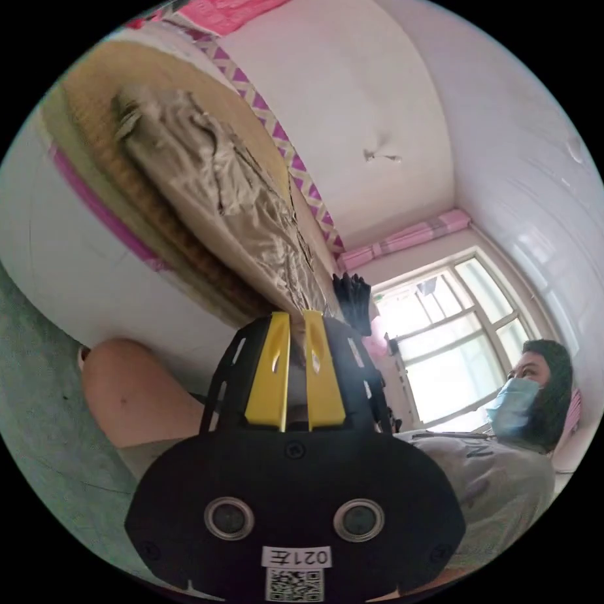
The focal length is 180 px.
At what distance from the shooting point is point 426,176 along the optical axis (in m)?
2.505

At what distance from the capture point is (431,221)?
2986mm

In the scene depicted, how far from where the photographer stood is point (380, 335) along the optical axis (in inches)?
87.41

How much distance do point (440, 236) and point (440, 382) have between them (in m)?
2.771

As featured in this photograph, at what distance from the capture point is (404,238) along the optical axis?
3170mm

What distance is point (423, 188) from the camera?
2697 mm

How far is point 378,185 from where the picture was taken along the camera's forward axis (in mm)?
2734

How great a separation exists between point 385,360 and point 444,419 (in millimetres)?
1317

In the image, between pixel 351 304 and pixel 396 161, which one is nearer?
pixel 351 304

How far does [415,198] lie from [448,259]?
1331 mm

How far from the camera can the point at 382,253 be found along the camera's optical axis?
11.223 feet

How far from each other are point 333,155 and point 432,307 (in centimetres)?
302.8

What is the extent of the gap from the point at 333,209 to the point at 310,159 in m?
1.013

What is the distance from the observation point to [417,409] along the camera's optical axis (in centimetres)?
208.1

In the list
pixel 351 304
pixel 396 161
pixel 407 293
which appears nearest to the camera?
pixel 351 304

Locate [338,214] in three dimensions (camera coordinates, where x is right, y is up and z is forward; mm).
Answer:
(675, 1626, 3193)

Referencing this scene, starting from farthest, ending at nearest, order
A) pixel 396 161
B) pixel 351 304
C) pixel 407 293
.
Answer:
1. pixel 407 293
2. pixel 396 161
3. pixel 351 304

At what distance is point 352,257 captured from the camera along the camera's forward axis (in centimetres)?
351.9

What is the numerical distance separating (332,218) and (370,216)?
775 millimetres

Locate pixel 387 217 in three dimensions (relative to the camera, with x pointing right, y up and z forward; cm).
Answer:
(170.7, 169.3, 323.8)

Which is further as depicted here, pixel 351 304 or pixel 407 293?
pixel 407 293

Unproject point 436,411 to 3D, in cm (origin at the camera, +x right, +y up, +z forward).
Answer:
(196.6, -156.3, 195.4)

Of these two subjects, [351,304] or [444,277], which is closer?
[351,304]
